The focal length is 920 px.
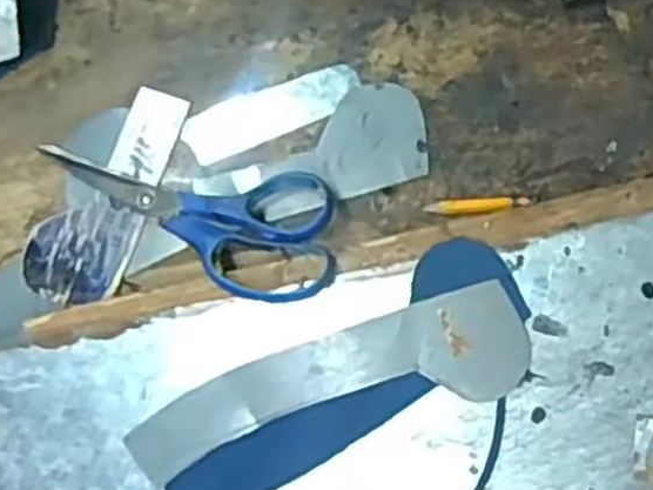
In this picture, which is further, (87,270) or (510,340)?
(87,270)

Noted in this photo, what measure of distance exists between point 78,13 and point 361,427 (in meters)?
0.28

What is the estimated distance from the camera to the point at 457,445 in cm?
45.7

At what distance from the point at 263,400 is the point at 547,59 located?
0.784 ft

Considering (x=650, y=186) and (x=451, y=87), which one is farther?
(x=451, y=87)

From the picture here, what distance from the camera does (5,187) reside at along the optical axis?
53.3 cm

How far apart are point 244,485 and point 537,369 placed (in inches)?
6.22

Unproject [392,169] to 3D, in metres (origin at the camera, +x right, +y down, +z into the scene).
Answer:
(0.037, -0.041, 0.505)

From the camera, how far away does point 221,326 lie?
47.9 cm

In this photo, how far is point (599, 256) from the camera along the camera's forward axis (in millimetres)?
454

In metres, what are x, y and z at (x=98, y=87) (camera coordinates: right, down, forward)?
(-0.126, -0.088, 0.532)

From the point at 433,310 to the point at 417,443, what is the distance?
2.63 inches

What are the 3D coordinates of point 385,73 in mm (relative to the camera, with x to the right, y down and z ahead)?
(33, -95, 513)

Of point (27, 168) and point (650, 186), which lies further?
point (27, 168)

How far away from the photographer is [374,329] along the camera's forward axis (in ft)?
1.54

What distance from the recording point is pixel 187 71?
1.733 ft

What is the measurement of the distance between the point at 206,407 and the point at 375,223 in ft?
0.43

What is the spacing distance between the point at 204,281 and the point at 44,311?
0.09 m

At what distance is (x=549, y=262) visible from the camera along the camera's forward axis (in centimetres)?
45.9

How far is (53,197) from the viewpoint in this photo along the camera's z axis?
1.739ft

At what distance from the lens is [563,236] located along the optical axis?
0.46 m
